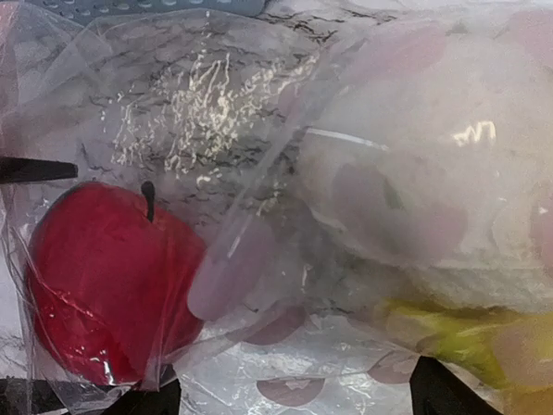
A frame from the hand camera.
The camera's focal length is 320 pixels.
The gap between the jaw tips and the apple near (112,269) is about 65 millimeters.
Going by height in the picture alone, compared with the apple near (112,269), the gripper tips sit lower.
